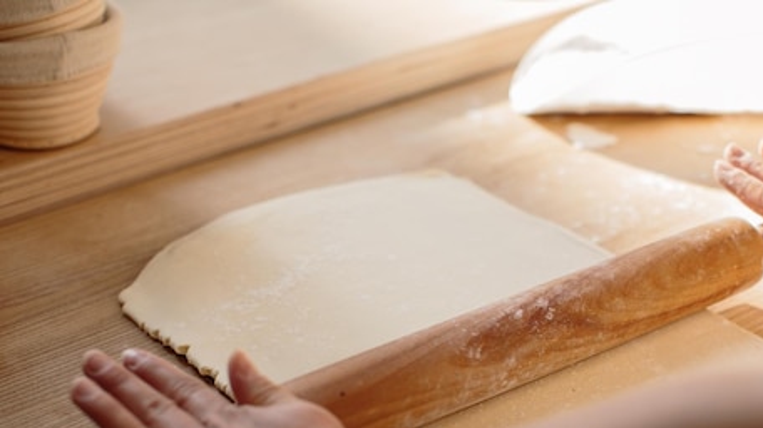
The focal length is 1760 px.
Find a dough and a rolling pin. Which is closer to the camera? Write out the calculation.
Dough: at (342, 273), depth ~ 106.1 cm
Rolling pin: at (517, 340), depth ~ 95.0 cm
Comparison: 95.0 < 106.1
Closer to the camera: rolling pin
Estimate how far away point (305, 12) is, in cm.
143.1
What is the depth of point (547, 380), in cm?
97.3
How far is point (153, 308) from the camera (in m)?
1.042
